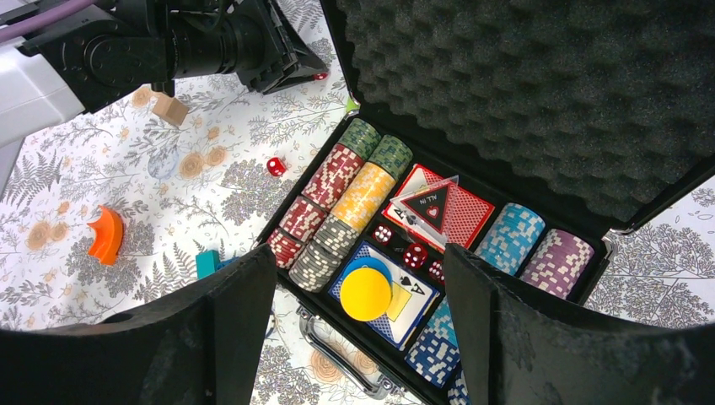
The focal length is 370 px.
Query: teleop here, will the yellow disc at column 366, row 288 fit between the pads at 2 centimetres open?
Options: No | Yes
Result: No
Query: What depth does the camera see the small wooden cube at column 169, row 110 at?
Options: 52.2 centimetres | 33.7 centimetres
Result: 52.2 centimetres
